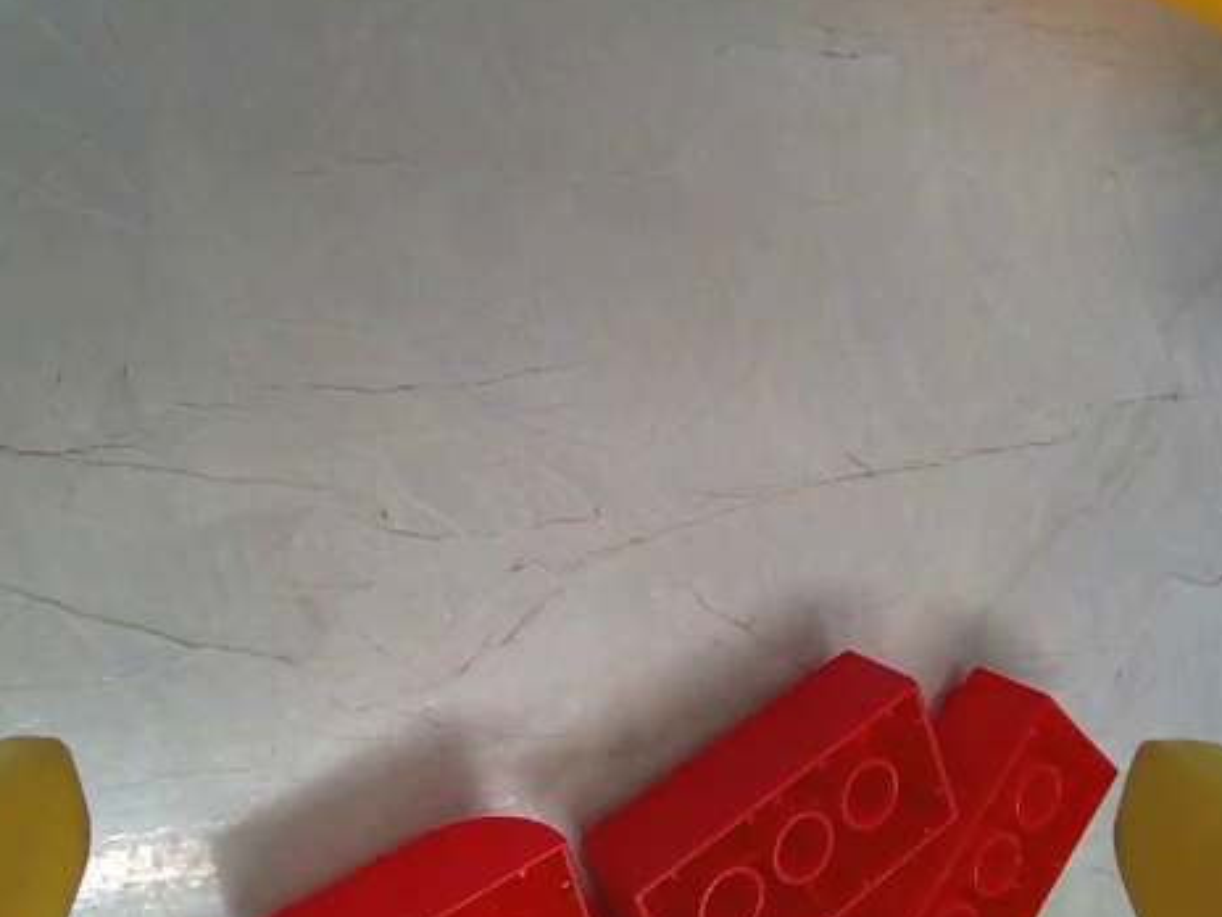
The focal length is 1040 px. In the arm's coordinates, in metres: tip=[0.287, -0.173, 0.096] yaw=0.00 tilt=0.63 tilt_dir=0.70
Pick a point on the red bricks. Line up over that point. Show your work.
Red bricks: pixel (780, 839)
Where the gripper would land: (355, 607)
Error right in the picture ≈ 0.065 m
Error up in the picture ≈ -0.043 m
Picture right, in the arm's axes = (cos(yaw), sin(yaw)) = (cos(0.00), sin(0.00)) = (1.000, 0.000)
Picture up, in the arm's axes = (-sin(yaw), cos(yaw)) = (0.000, 1.000)
Move = error right × picture right + error up × picture up = 0.065 × (1.000, 0.000) + (-0.043) × (0.000, 1.000) = (0.065, -0.043) m
Goal = tip + move = (0.287, -0.173) + (0.065, -0.043) = (0.352, -0.216) m
Distance to move = √(0.065² + (-0.043)²) = 0.078 m
Lined up before the move (within 0.02 m)? 0.078 ≥ 0.02, so no
